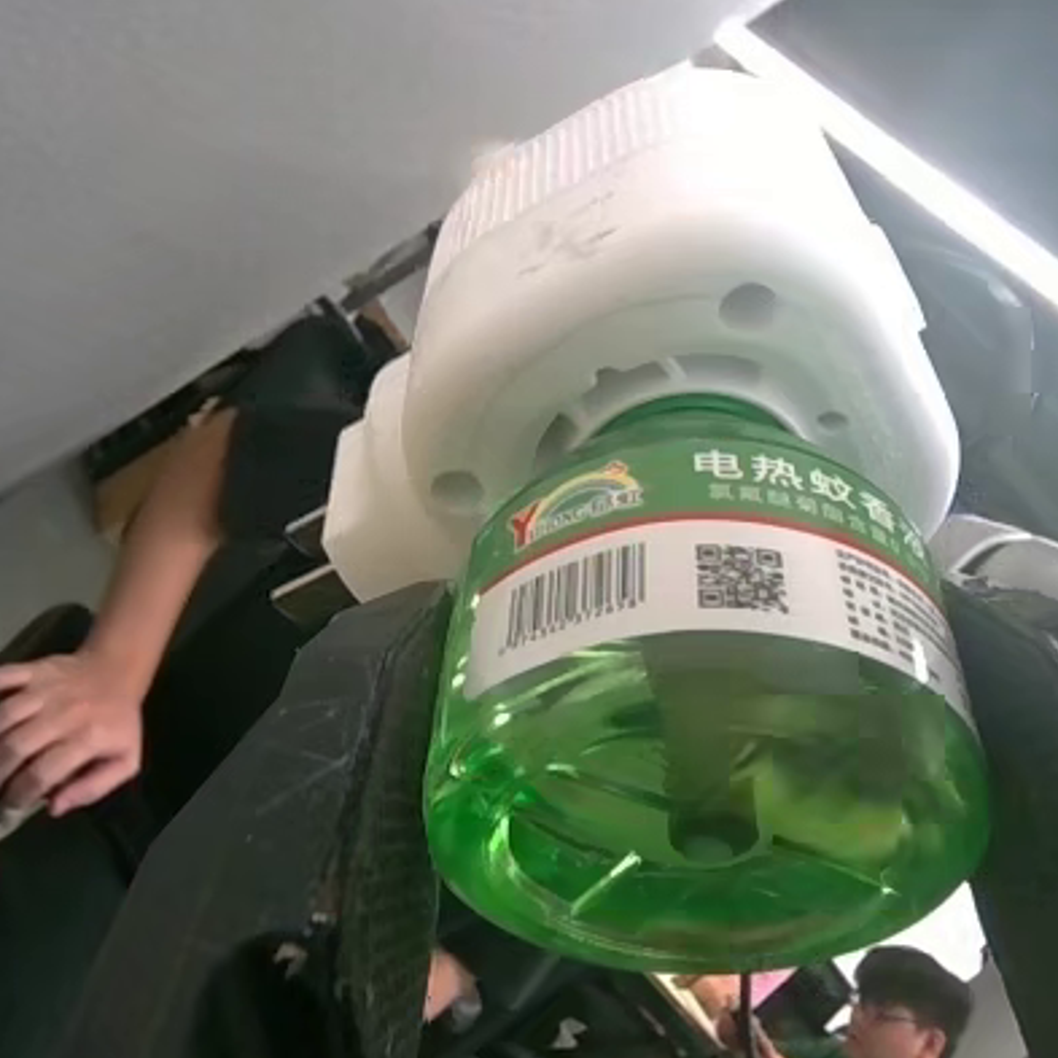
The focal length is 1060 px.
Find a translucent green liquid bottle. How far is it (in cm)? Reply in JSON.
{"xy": [703, 763], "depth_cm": 7.4}
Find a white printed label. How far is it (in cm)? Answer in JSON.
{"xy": [658, 577], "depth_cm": 7.2}
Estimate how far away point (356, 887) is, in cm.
6.4
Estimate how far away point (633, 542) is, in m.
0.07
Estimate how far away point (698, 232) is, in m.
0.09
